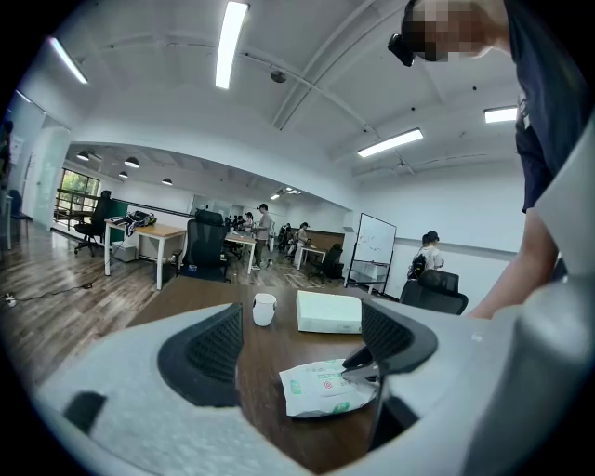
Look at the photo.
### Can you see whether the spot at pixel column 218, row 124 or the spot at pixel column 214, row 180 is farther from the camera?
the spot at pixel column 214, row 180

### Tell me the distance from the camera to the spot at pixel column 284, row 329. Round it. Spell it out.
forty-three centimetres

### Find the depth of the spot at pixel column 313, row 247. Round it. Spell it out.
four hundred seventy-seven centimetres

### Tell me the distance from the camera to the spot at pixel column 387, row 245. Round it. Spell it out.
two hundred eighty-nine centimetres

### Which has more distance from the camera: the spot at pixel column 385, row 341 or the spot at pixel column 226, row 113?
the spot at pixel column 226, row 113

